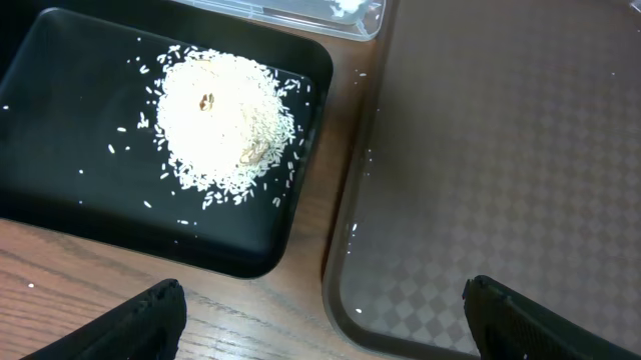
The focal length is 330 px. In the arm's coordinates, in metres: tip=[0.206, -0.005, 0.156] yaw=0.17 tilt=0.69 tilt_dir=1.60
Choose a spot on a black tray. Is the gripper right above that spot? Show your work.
Black tray: at (60, 100)
Where the gripper would land: (296, 270)
Error right in the image ≈ -0.196 m
Error up in the image ≈ 0.133 m
Image right, in the arm's axes = (cos(yaw), sin(yaw)) = (cos(0.17), sin(0.17)) = (0.986, 0.169)
Image up, in the arm's axes = (-sin(yaw), cos(yaw)) = (-0.169, 0.986)
Move = error right · image right + error up · image up = -0.196 · (0.986, 0.169) + 0.133 · (-0.169, 0.986) = (-0.216, 0.098) m
Goal = tip + move = (0.206, -0.005) + (-0.216, 0.098) = (-0.010, 0.093) m
Distance to move = √((-0.216)² + 0.098²) = 0.237 m
Lined up (within 0.02 m)? 0.237 ≥ 0.02, so no
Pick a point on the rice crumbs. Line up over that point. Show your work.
Rice crumbs: at (221, 119)
Where the gripper would land: (296, 270)
Error right in the image ≈ -0.066 m
Error up in the image ≈ 0.121 m
Image right, in the arm's axes = (cos(yaw), sin(yaw)) = (cos(0.17), sin(0.17)) = (0.986, 0.169)
Image up, in the arm's axes = (-sin(yaw), cos(yaw)) = (-0.169, 0.986)
Move = error right · image right + error up · image up = -0.066 · (0.986, 0.169) + 0.121 · (-0.169, 0.986) = (-0.086, 0.108) m
Goal = tip + move = (0.206, -0.005) + (-0.086, 0.108) = (0.120, 0.103) m
Distance to move = √((-0.086)² + 0.108²) = 0.138 m
Lined up to begin with (within 0.02 m)? 0.138 ≥ 0.02, so no
